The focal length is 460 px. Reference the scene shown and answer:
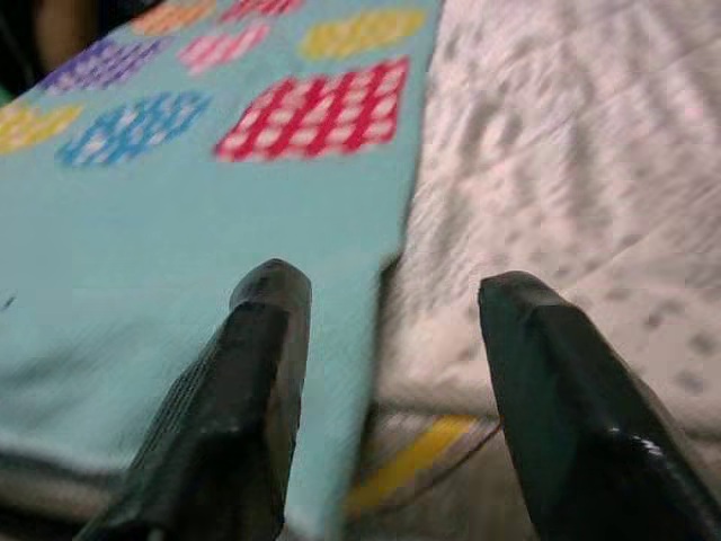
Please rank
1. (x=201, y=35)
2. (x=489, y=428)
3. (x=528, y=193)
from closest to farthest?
(x=489, y=428) < (x=528, y=193) < (x=201, y=35)

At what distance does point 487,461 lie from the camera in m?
0.159

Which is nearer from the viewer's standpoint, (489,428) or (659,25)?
(489,428)

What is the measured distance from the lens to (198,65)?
0.515 m

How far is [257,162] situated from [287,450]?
10.98 inches

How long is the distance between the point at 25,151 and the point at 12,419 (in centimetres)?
32.4

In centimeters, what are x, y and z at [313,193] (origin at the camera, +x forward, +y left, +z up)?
(27.8, 3.0, 4.4)

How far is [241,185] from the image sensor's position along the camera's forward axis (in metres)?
0.303

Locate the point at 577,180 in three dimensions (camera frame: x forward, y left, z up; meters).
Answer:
(0.249, -0.117, 0.046)

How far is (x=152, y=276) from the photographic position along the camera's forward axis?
243 mm

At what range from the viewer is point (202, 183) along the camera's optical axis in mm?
314

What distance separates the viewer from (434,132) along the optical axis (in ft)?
1.031

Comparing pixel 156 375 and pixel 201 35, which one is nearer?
pixel 156 375

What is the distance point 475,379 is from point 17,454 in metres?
0.207

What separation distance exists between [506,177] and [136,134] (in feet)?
1.061

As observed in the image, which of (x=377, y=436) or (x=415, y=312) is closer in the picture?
(x=377, y=436)

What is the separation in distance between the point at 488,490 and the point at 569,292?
0.285 ft

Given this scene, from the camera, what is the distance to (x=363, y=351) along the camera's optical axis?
0.179 meters

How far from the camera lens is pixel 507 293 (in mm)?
90

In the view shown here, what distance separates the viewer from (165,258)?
0.825 ft

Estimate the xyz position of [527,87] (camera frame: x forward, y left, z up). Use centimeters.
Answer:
(33.7, -12.2, 13.2)

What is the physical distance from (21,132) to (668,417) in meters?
0.583

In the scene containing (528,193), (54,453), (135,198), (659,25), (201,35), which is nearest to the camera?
(54,453)
